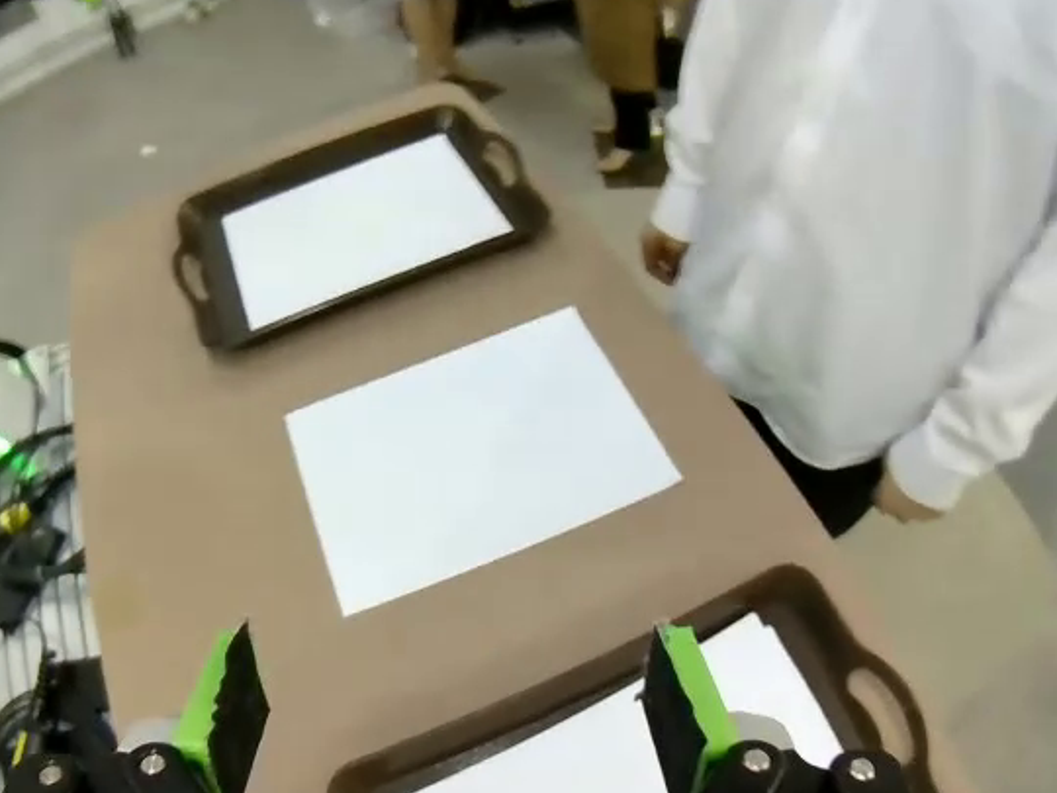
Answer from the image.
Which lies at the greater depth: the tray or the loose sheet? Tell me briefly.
the loose sheet
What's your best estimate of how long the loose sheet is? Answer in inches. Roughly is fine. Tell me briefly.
12 in, roughly.
